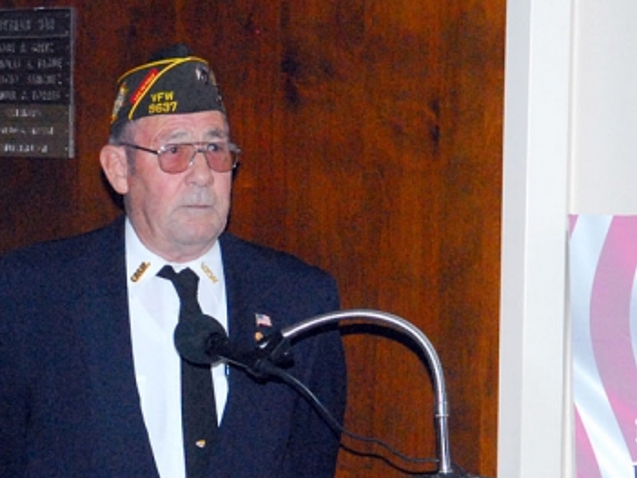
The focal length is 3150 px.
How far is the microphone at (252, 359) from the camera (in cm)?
469.0
